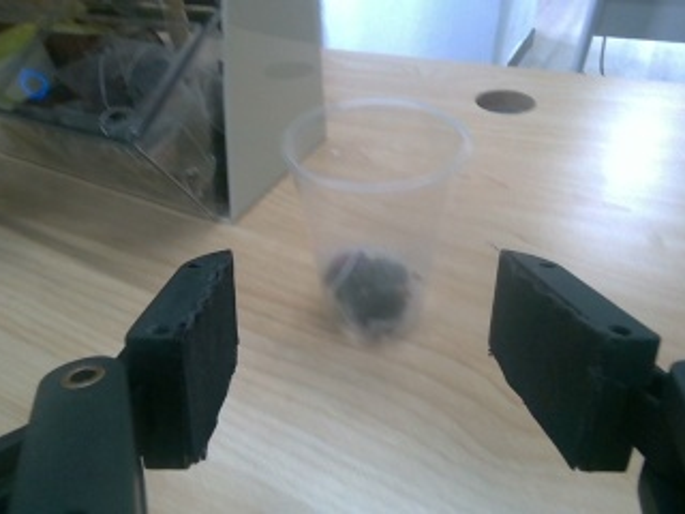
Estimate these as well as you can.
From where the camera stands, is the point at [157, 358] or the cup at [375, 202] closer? the point at [157, 358]
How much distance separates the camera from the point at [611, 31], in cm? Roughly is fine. 152 centimetres
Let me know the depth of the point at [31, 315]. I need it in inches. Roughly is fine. 9 inches
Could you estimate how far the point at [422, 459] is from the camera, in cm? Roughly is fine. 18 centimetres
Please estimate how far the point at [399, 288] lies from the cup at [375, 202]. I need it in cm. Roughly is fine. 5 centimetres
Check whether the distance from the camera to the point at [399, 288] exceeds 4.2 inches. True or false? true
